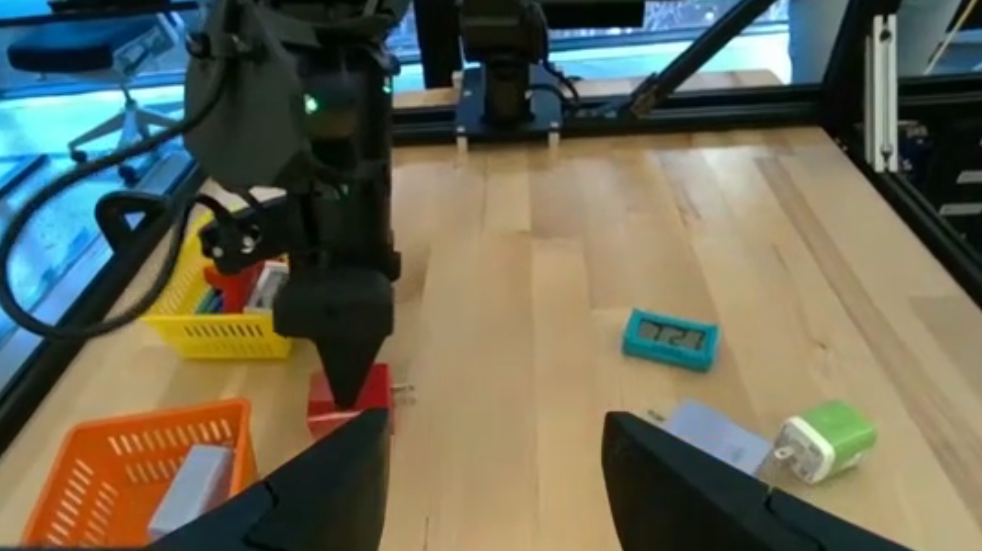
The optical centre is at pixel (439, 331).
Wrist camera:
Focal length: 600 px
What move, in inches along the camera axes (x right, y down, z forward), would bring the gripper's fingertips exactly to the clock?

[6.1, -0.5, 12.6]

